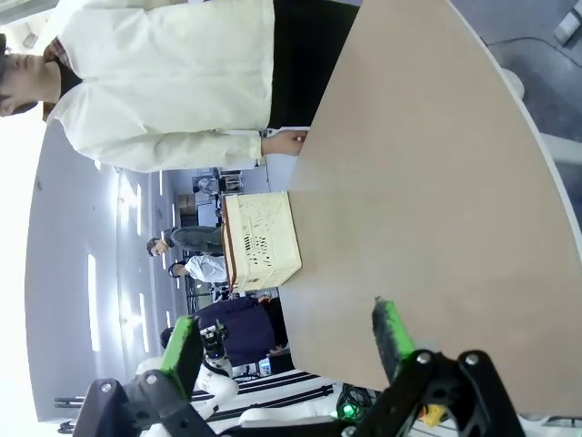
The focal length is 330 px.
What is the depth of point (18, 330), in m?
1.555
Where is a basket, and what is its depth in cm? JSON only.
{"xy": [259, 240], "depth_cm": 95.5}
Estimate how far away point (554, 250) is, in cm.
21.5
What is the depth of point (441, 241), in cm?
36.9
